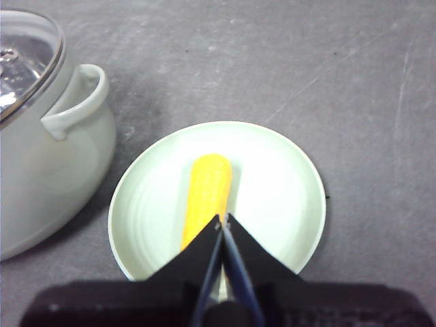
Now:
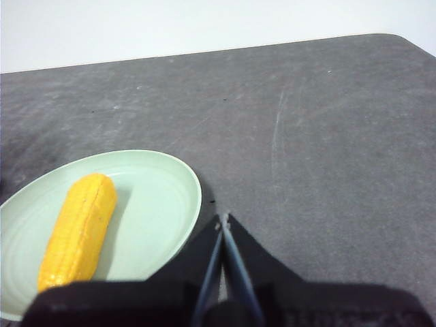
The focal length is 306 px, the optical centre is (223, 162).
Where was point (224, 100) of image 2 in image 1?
[335, 55]
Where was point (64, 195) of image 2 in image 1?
[177, 163]
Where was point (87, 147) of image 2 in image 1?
[188, 101]
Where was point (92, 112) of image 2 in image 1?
[187, 52]
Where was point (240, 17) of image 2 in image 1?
out of view
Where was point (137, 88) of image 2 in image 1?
[231, 22]
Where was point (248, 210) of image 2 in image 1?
[367, 216]
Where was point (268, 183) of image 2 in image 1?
[389, 185]
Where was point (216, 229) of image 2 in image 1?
on the gripper
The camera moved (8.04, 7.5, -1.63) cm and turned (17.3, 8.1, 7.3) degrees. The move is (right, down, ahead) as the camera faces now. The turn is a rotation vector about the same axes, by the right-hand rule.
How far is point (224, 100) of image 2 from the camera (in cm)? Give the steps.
In image 1: (335, 55)
Lens distortion: small
With the camera's turn undone = (335, 55) rotated by (-17.3, -8.1, -7.3) degrees = (275, 144)
Shift in x = 275 - 224 = 51 px
Pixels from centre = 275 - 223 = 52 px
Depth = (focal length * move right - pixels from centre * move ahead) / shift = (306 * 8.04 - 52 * (-1.63)) / 51 = (2460.24 - (-84.76)) / 51 = 2545 / 51 = 49.9 cm
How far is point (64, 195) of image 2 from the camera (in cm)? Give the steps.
In image 1: (177, 163)
Lens distortion: small
With the camera's turn undone = (177, 163) rotated by (-17.3, -8.1, -7.3) degrees = (134, 269)
Shift in y = 269 - 195 = 74 px
Pixels from centre = 269 - 162 = 107 px
Depth = (focal length * move down - pixels from centre * move ahead) / shift = (306 * 7.5 - 107 * (-1.63)) / 74 = (2295 - (-174.41)) / 74 = 2469.41 / 74 = 33.4 cm
